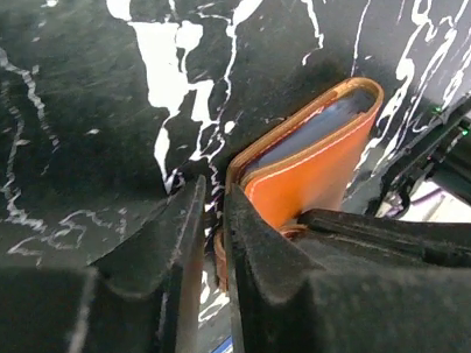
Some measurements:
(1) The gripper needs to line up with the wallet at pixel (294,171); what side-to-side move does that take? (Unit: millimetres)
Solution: right 28
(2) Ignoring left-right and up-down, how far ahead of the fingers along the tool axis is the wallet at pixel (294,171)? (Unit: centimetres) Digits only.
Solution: 1.0
